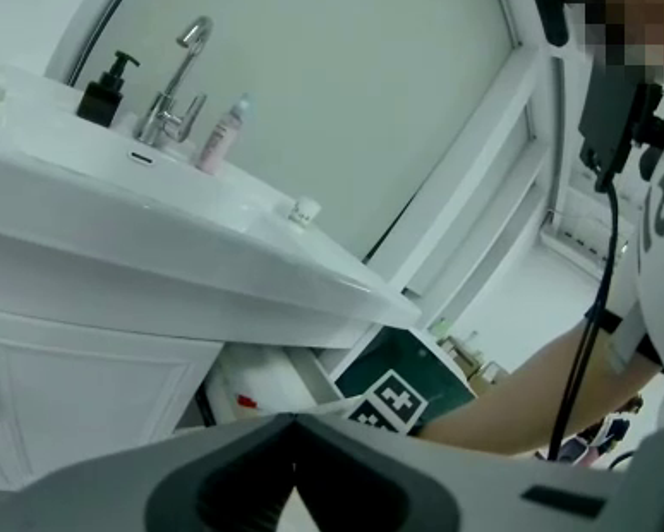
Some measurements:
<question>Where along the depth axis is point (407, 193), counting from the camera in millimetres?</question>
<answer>1486</answer>
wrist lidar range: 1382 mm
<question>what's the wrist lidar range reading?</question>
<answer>The wrist lidar range reads 1382 mm.</answer>
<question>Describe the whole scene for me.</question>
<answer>A tilted view of a white sink vanity with a chrome faucet, a dark pump bottle and a pink bottle with a light blue cap, with a large mirror behind. Below the sink there's a white cabinet door and an open drawer with something small and red inside. On the right, a person's arm reaches toward a black-and-white marker by the drawer, and the dark gripper jaws are at the bottom edge.</answer>
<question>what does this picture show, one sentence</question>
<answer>A gripper camera's tilted view of a white bathroom-style sink and cabinet with an open drawer, plus a person's arm on the right.</answer>
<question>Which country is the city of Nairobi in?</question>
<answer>Kenya</answer>
